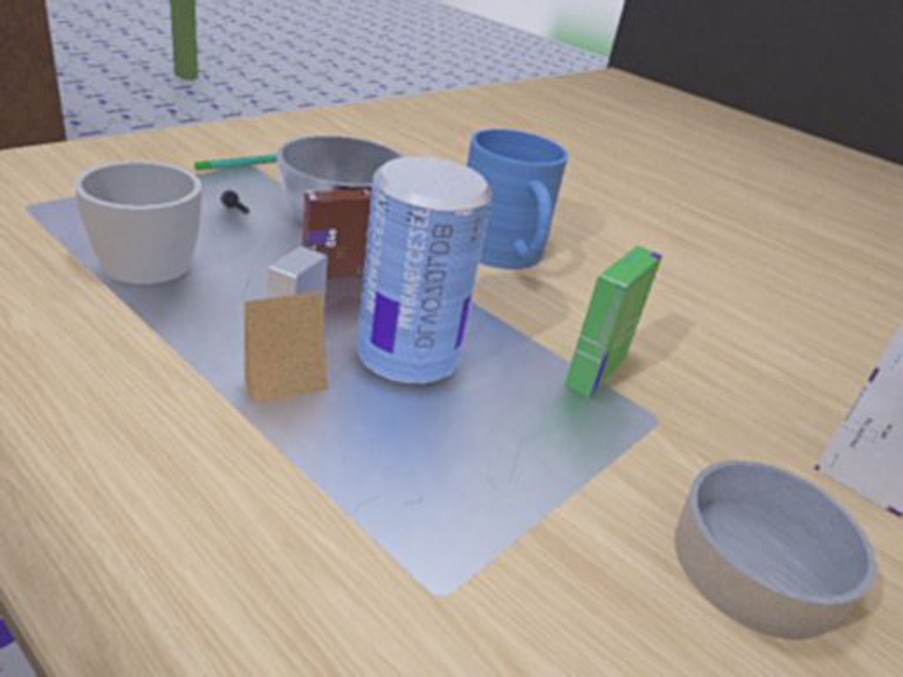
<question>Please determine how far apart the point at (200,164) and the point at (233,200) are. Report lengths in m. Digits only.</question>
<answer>0.085</answer>
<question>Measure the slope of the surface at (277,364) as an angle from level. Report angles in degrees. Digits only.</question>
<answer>72</answer>
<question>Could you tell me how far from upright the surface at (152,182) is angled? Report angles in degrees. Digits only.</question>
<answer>4</answer>
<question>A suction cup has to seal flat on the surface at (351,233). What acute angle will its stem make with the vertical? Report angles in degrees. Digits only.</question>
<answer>90</answer>
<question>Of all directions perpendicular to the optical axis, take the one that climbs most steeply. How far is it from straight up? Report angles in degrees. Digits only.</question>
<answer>34</answer>
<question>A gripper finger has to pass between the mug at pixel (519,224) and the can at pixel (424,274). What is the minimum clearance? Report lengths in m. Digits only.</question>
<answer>0.102</answer>
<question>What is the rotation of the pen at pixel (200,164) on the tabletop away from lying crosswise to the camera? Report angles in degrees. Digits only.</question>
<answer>37</answer>
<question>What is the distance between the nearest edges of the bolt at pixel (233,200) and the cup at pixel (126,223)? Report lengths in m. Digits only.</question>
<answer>0.066</answer>
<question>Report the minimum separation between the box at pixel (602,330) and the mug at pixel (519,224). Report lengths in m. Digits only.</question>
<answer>0.079</answer>
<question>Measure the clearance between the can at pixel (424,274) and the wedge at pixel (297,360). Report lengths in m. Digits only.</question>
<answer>0.027</answer>
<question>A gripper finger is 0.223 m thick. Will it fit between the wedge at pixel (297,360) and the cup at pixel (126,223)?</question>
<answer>no</answer>
